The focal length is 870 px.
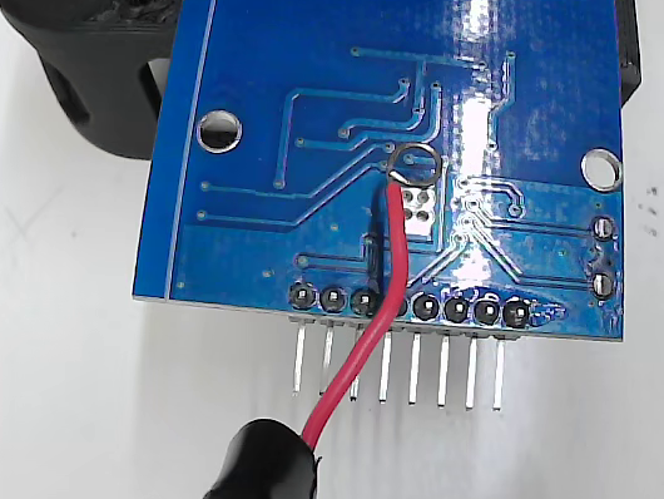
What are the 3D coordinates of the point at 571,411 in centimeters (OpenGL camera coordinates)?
(6.1, -4.2, -21.2)

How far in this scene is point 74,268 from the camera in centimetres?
22.5

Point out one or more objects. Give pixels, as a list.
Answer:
- solder blobs [427,306]
- header pins [385,367]

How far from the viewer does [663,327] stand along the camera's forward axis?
8.58 inches

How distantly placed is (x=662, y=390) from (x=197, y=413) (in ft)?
0.400

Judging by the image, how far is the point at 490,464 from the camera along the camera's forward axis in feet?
0.685

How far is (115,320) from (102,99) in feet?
0.193

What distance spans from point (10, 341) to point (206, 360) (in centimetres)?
5.6

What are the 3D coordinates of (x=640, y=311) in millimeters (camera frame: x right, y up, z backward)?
(82, -16, -219)

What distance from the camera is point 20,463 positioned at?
210 mm

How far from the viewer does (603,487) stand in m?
0.206

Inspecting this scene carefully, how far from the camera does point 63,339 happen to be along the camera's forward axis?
220 mm

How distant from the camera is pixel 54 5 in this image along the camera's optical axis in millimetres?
167

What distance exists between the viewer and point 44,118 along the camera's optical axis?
0.782 ft

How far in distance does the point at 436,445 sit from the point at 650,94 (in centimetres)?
12.1
